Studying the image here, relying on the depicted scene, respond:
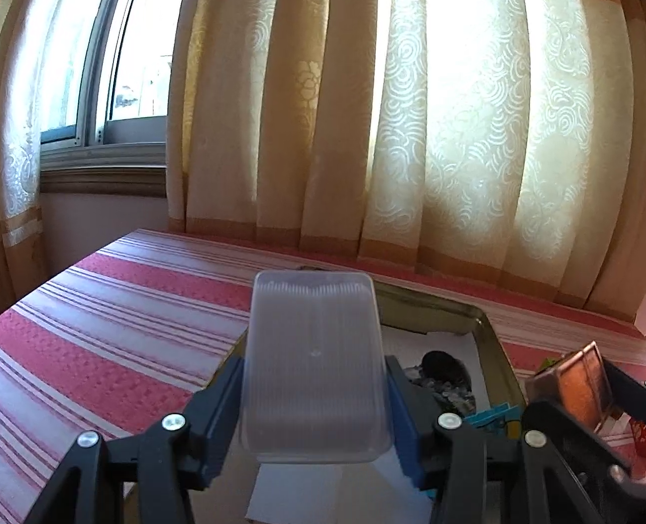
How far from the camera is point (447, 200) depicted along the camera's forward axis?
0.442 meters

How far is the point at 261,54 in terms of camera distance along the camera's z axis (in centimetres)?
34.6

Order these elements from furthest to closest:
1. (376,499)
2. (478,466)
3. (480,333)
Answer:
(480,333)
(376,499)
(478,466)

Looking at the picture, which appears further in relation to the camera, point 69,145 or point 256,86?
point 69,145

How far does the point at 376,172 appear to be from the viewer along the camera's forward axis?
41.1 centimetres

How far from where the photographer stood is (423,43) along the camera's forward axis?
12.56 inches

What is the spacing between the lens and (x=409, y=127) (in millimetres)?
370

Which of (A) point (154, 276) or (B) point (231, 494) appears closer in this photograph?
(B) point (231, 494)

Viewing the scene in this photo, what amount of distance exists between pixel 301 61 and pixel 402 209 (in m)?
0.257

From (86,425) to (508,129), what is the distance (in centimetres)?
56.6

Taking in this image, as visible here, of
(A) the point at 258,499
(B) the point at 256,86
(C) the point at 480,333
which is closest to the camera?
(A) the point at 258,499

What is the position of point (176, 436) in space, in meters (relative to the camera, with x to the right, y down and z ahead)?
(-0.039, 0.046, 0.064)

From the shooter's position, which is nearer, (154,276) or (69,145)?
(154,276)

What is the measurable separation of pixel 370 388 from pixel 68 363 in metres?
0.240

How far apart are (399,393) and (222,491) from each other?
11.3 cm

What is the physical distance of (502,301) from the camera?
429mm

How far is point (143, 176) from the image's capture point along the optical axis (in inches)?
19.30

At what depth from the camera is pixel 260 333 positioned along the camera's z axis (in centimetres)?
10.9

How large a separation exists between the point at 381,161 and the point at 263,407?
0.376m

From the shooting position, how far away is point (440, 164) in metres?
0.435

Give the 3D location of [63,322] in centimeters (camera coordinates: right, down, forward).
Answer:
(-25.3, 5.4, 21.3)

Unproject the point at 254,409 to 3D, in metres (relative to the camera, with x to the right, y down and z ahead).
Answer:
(-0.023, 0.049, 0.090)

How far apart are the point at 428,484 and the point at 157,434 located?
7.4cm
